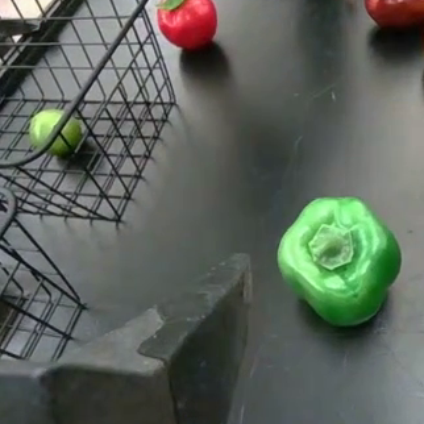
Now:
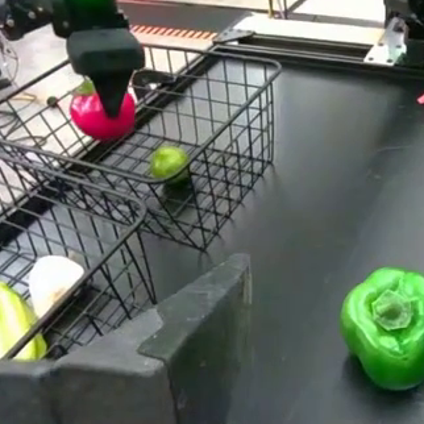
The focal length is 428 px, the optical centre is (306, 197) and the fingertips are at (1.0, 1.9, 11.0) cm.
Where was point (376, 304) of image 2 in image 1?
[313, 244]
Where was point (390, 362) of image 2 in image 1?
[340, 303]
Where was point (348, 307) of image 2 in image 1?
[284, 254]
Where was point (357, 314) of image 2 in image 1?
[295, 260]
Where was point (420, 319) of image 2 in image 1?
[364, 249]
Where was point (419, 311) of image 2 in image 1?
[361, 241]
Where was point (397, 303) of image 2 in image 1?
[335, 238]
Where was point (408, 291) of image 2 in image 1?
[346, 221]
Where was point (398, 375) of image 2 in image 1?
[351, 313]
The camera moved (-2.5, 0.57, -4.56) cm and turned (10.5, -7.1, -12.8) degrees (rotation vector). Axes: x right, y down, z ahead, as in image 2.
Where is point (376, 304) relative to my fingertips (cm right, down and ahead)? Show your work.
Match in image 1: (313, 244)
Lens distortion: small
Corrected for the turn = (313, 244) rotated by (-10.5, 7.1, 12.8) degrees = (347, 333)
Shift in x = 347 - 376 = -29 px
Pixels from centre = 347 - 306 = 41 px
Depth = (focal length * move right - pixels from centre * move ahead) / shift = (428 * (-2.5) - 41 * (-4.56)) / (-29) = (-1070 - (-186.96)) / (-29) = -883.04 / (-29) = 30.4 cm
Right of the camera = (x - centre x) * depth / focal length = (376 - 306) * 30.4 / 428 = 5.0 cm
Down from the camera = (y - centre y) * depth / focal length = (304 - 197) * 30.4 / 428 = 7.6 cm
Offset = (right, down, depth) - fingertips = (5.0, 7.6, 30.4) - (1.0, 1.9, 11.0) = (4.0, 5.7, 19.4) cm
Between the fingers? no
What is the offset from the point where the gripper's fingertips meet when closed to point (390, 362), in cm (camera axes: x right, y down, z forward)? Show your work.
Match in image 1: (340, 303)
Lens distortion: small
Corrected for the turn = (340, 303) rotated by (-10.5, 7.1, 12.8) degrees = (362, 405)
Shift in y = 405 - 362 = 43 px
Pixels from centre = 405 - 197 = 208 px
Depth = (focal length * move down - pixels from centre * move ahead) / shift = (428 * 0.57 - 208 * (-4.56)) / 43 = (243.96 - (-948.48)) / 43 = 1192.44 / 43 = 27.7 cm
Right of the camera = (x - centre x) * depth / focal length = (390 - 306) * 27.7 / 428 = 5.4 cm
Down from the camera = (y - centre y) * depth / focal length = (362 - 197) * 27.7 / 428 = 10.7 cm
Offset = (right, down, depth) - fingertips = (5.4, 10.7, 27.7) - (1.0, 1.9, 11.0) = (4.4, 8.8, 16.7) cm
Between the fingers? no
